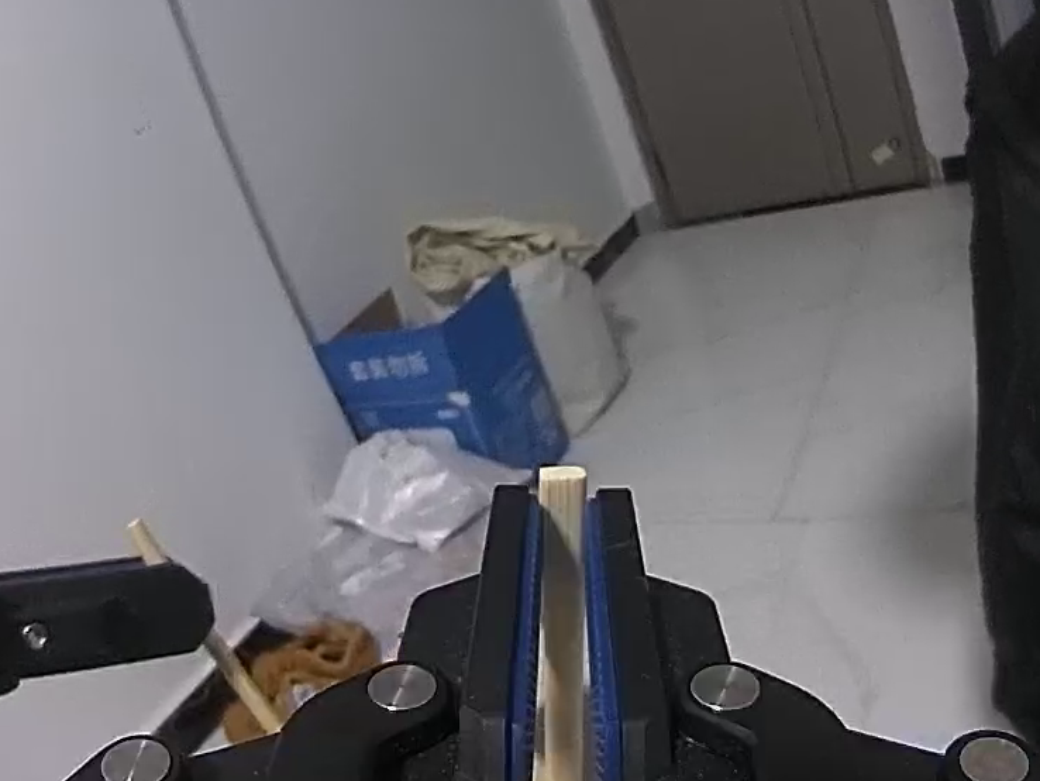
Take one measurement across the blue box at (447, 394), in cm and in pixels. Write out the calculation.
Physical span ≈ 35.3 cm
Edge pixels: (352, 427), (538, 364)
Span in the image = sqrt((538 - 352)^2 + (427 - 364)^2) = 196 px
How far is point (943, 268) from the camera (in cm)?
182.4
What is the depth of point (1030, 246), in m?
0.339
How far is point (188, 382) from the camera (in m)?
1.254
